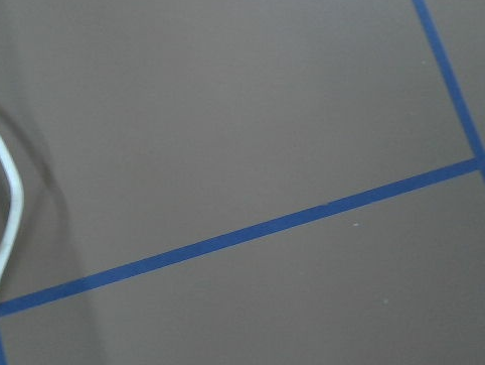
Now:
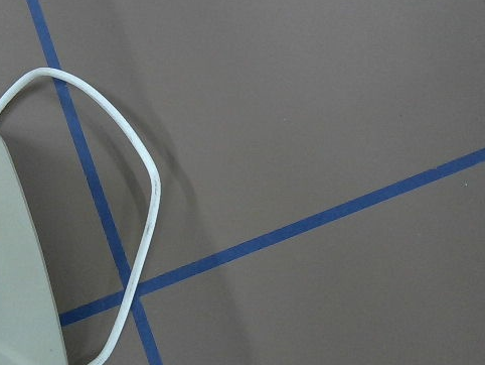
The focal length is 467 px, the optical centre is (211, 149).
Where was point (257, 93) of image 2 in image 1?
[148, 108]
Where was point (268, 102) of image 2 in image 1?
[158, 119]
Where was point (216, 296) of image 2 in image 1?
[80, 323]
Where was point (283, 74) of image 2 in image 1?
[178, 90]
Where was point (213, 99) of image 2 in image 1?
[101, 110]
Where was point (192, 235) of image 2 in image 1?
[61, 255]
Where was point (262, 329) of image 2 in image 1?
[125, 361]
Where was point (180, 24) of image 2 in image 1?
[74, 27]
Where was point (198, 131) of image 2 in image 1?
[80, 144]
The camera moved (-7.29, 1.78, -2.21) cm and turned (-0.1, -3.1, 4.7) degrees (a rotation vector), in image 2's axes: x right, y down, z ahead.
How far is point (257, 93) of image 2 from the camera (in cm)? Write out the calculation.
Same point in image 1: (148, 108)
Lens distortion: small
With the camera's turn undone = (148, 108) rotated by (0.1, 3.1, -4.7) degrees = (170, 112)
Parallax in x = 170 - 257 = -87 px
Pixels from centre = 170 - 211 = -41 px
Depth = (focal length * move right - pixels from centre * move ahead) / parallax = (467 * (-7.29) - (-41) * (-2.21)) / (-87) = (-3404.43 - 90.61) / (-87) = -3495.04 / (-87) = 40.2 cm
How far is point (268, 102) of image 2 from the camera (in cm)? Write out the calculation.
Same point in image 1: (158, 119)
Lens distortion: small
With the camera's turn undone = (158, 119) rotated by (0.1, 3.1, -4.7) degrees = (181, 122)
Parallax in x = 181 - 268 = -87 px
Pixels from centre = 181 - 211 = -30 px
Depth = (focal length * move right - pixels from centre * move ahead) / parallax = (467 * (-7.29) - (-30) * (-2.21)) / (-87) = (-3404.43 - 66.3) / (-87) = -3470.73 / (-87) = 39.9 cm
